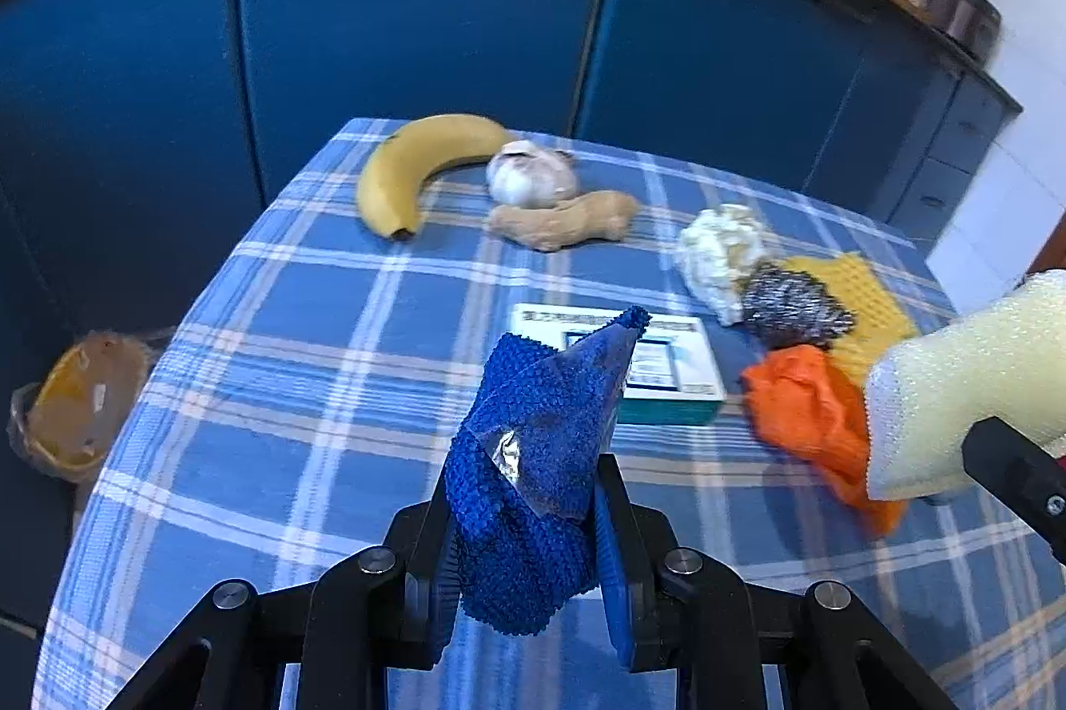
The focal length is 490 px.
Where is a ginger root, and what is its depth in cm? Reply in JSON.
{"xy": [593, 216], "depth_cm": 27.8}
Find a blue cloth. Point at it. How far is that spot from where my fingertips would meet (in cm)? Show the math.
Where the fingertips would meet: at (534, 467), depth ~ 13.1 cm
Blue cloth: at (544, 407), depth ~ 10.9 cm
Ahead = object depth - fingertip depth = 10.9 - 13.1 = -2.2 cm
Right of the fingertips ~ 0.2 cm
Down from the fingertips ~ -2.0 cm
Distance = sqrt(ahead**2 + right**2 + down**2) = sqrt((-2.2)**2 + 0.2**2 + (-2.0)**2) = 3.0 cm
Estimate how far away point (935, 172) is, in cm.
84.8
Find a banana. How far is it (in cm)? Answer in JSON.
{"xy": [424, 148], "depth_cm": 29.2}
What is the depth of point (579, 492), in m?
0.102
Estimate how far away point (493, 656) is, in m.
0.135
